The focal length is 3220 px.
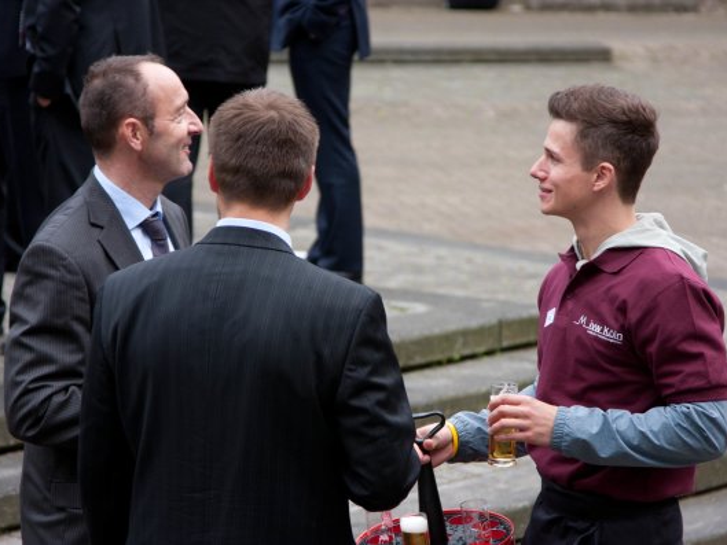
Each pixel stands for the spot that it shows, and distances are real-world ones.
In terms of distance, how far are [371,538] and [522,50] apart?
108 feet

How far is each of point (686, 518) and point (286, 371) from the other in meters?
6.64

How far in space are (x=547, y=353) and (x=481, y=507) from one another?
0.40 metres

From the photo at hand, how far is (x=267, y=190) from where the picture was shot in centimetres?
617

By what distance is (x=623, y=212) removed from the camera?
7.17 m

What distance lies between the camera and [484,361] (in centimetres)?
1467

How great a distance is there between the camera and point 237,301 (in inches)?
237

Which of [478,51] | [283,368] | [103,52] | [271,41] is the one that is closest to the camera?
[283,368]

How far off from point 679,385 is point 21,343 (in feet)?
4.92

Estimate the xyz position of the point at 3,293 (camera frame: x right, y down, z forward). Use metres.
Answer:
(-1.78, 0.10, 15.89)

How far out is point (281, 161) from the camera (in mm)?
6156

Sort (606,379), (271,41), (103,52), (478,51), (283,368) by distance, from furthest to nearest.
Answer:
(478,51) > (271,41) > (103,52) > (606,379) > (283,368)

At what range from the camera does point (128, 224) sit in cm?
774

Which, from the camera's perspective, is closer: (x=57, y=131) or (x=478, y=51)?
(x=57, y=131)

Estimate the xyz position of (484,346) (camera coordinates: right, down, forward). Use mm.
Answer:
(559, 343, 14892)

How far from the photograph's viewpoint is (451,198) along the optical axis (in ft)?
81.0

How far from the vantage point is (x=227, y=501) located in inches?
239

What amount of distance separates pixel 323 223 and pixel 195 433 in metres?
9.83

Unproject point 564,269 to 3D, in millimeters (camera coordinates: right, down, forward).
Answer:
(463, -6, 7435)

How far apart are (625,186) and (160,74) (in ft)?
4.62

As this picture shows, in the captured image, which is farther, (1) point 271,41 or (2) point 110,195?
(1) point 271,41

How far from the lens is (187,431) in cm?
608

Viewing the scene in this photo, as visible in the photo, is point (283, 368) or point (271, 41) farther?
point (271, 41)
